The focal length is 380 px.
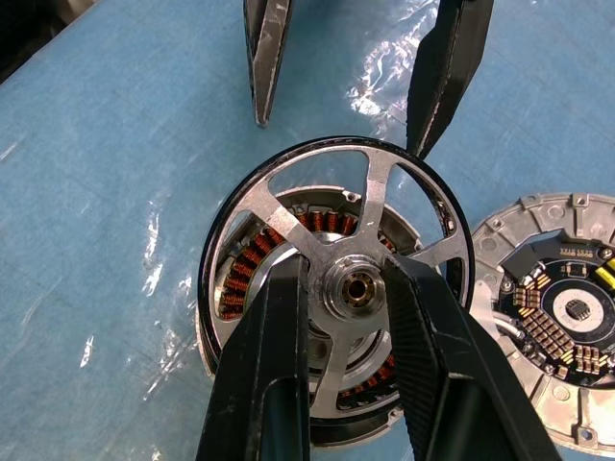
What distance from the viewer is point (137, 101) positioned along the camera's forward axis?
0.178m

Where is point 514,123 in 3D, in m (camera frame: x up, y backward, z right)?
(0.062, -0.222, 0.124)

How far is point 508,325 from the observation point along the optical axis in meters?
0.146

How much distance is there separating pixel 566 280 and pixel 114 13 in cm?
23.2

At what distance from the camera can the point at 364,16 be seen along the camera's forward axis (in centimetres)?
21.2

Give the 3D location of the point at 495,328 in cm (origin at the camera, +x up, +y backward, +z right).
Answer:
(-3.9, -14.5, 7.4)

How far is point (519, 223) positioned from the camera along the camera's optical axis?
15.4 cm

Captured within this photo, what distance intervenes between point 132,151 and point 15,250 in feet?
0.207

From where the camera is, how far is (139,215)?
0.556 ft

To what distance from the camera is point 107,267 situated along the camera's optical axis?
0.163 m

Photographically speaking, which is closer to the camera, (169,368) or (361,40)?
(169,368)

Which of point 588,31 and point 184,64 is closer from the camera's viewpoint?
point 184,64

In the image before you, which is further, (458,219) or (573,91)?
(573,91)

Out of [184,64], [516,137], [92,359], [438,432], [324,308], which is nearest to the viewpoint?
[438,432]

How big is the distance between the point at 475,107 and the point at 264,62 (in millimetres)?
159

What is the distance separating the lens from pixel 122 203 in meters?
0.169

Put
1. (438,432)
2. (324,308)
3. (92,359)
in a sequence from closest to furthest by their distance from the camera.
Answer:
1. (438,432)
2. (324,308)
3. (92,359)

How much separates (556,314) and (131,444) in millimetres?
177

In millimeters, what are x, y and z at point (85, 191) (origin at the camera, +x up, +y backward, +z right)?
(16, -166, -96)

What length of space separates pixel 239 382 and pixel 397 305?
40 millimetres

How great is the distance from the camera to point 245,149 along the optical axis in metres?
0.185

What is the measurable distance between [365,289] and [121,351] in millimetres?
114

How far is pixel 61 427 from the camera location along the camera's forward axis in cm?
15.0
